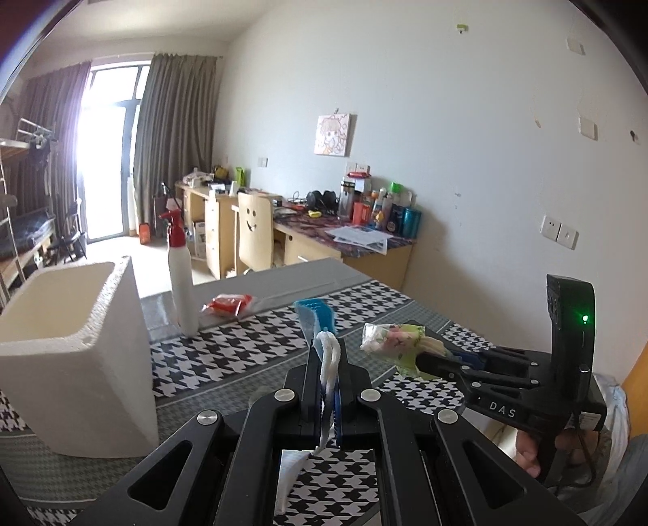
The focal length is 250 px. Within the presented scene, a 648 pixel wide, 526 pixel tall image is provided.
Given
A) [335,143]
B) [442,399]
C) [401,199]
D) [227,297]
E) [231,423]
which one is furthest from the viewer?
[335,143]

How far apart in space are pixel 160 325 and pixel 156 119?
11.816 feet

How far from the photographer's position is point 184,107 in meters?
2.455

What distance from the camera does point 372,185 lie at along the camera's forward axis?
1.352 metres

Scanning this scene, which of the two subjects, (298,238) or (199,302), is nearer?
(199,302)

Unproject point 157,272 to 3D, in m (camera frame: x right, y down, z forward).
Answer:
(-1.634, -0.087, 2.030)

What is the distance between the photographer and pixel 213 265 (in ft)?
6.570

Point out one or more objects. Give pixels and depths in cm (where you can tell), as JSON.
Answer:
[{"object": "foam box", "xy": [73, 348]}, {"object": "red packet", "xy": [229, 304], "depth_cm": 42.4}, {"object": "blue face mask", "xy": [318, 324]}]

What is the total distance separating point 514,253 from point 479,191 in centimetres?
32.5

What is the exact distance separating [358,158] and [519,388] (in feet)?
4.896

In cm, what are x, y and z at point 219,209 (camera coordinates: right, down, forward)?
(-78.0, -52.7, 165.7)

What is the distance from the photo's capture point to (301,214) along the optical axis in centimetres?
132.0

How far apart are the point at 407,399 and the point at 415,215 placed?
104.1 cm

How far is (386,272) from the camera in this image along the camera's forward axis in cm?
113.3

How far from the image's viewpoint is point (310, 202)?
143.0 cm

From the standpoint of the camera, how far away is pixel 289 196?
75.88 inches

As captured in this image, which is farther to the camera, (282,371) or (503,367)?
(282,371)

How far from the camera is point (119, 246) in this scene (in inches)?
95.77
